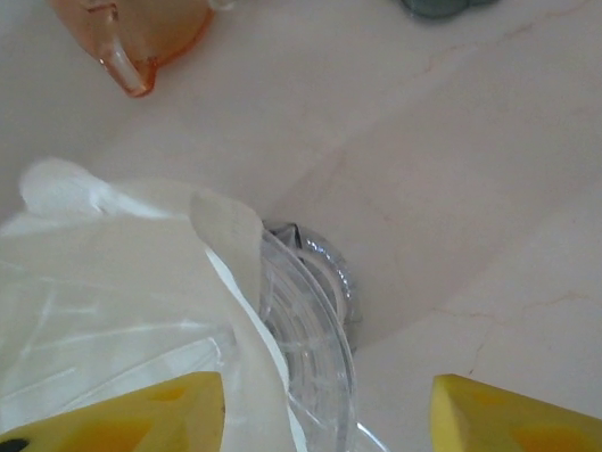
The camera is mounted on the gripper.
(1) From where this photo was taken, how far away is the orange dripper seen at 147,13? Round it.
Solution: ~0.25m
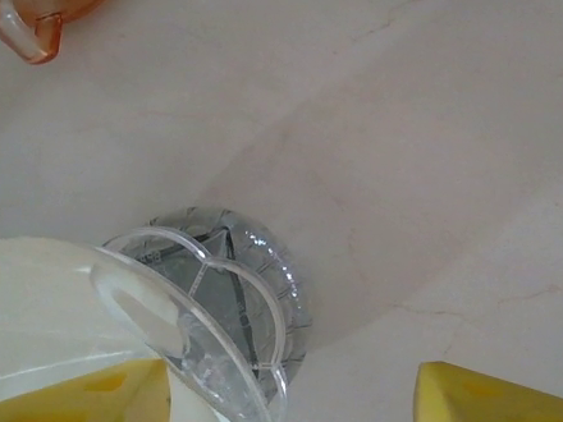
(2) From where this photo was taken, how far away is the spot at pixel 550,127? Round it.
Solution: ~0.26m
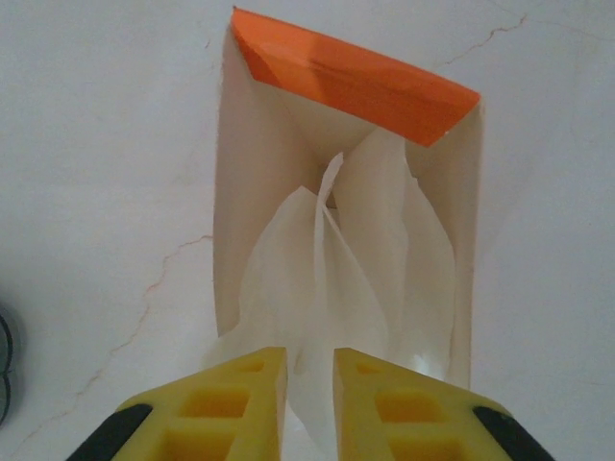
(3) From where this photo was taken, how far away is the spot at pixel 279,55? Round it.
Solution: ~0.08m
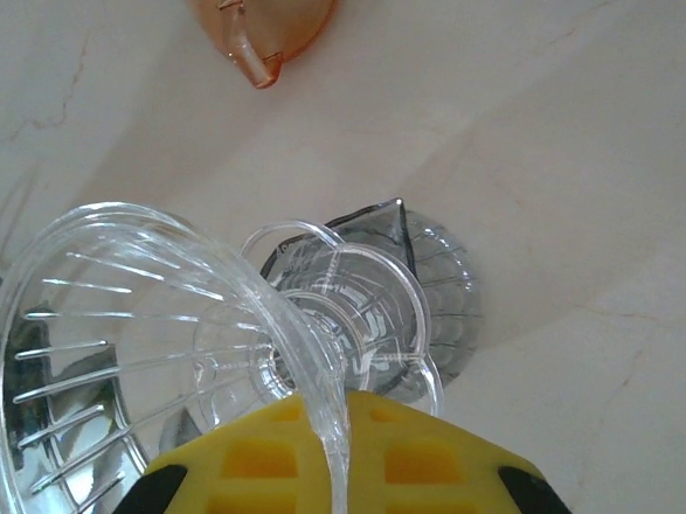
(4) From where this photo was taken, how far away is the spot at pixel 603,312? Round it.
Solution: ~0.24m
